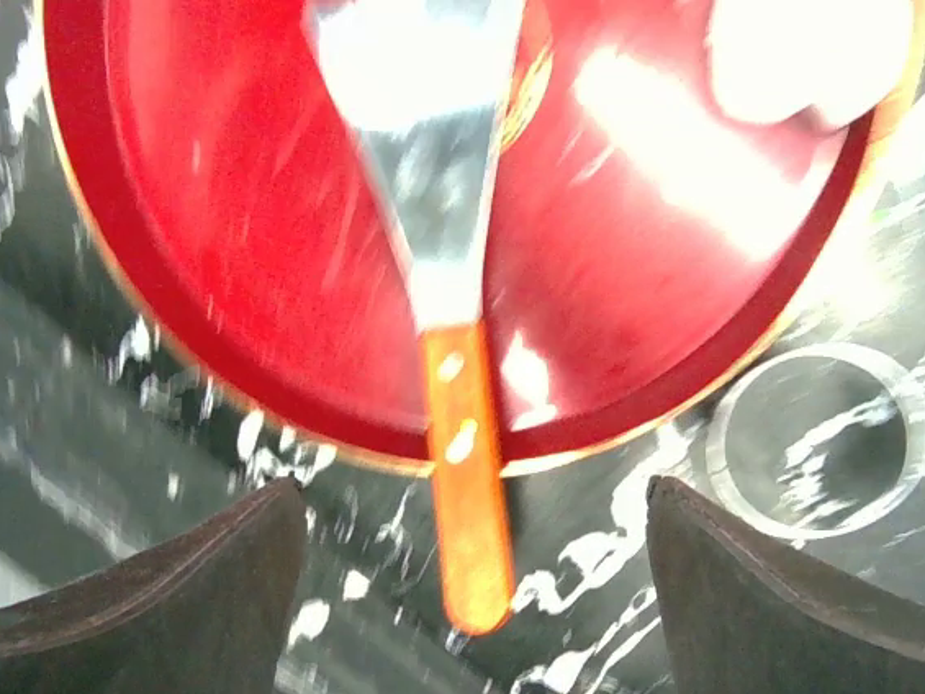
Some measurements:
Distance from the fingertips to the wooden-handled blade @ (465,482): 4 inches.
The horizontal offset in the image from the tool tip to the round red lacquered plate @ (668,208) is 3 inches right.
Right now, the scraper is 7 inches from the gripper tips.
